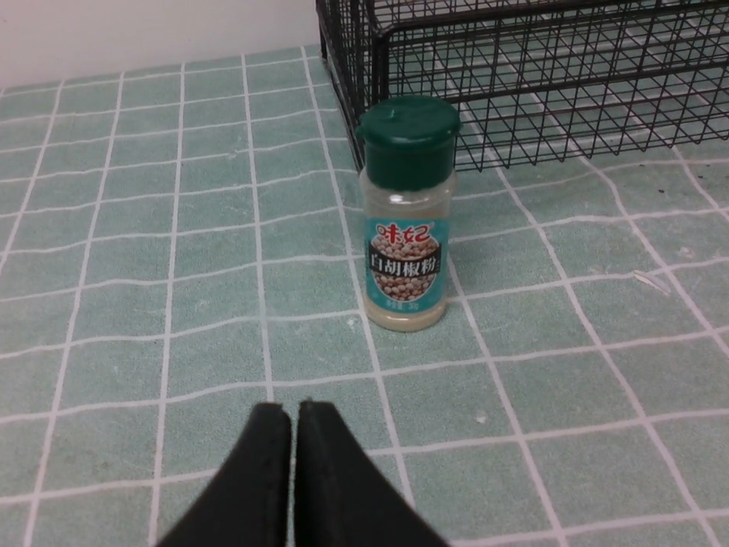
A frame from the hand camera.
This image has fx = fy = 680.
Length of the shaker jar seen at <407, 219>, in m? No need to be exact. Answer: 0.10 metres
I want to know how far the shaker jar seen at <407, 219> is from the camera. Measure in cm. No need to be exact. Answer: 27 centimetres
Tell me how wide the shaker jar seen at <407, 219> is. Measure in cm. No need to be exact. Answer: 3 centimetres
